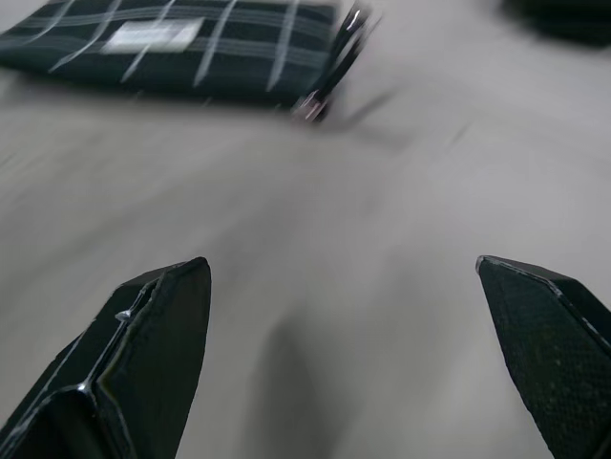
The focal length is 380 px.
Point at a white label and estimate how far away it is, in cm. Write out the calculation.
Location: (173, 35)
Edge pixels: (110, 38), (196, 35)
Size in pixels = √((196 - 110)² + (38 - 35)²) = 86 px
Real size ≈ 5.3 cm
Distance = focal length · real size / size in pixels = 380 · 5.3 / 86 = 23.4 cm
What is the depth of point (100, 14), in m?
0.239
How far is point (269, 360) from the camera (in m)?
0.124
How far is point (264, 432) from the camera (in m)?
0.110
